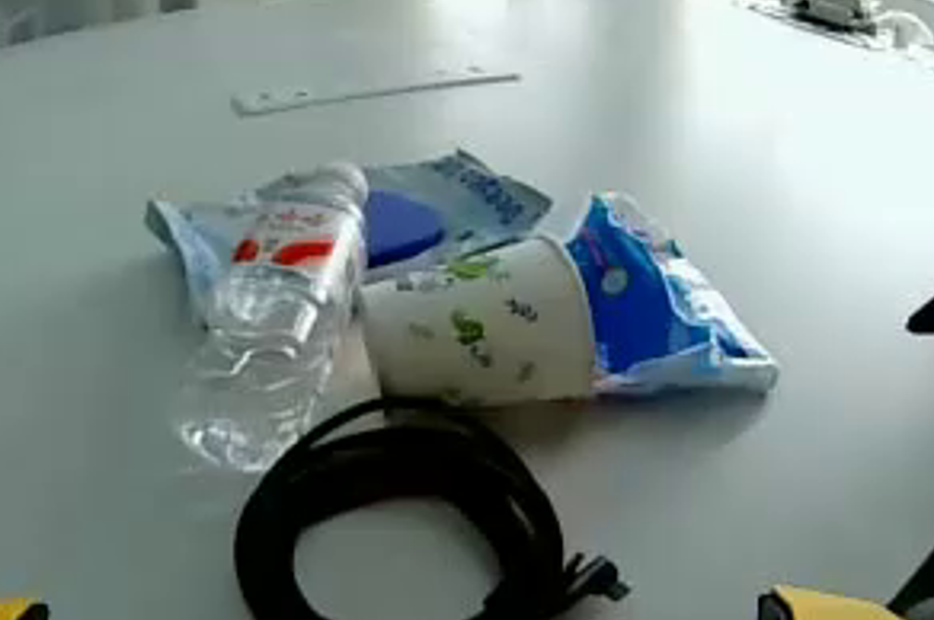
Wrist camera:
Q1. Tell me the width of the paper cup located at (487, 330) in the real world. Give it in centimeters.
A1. 5.6cm

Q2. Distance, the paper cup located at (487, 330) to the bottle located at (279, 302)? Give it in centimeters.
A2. 8.0cm

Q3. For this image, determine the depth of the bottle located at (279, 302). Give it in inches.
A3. 10.1in

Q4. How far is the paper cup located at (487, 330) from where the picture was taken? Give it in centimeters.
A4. 24.7cm

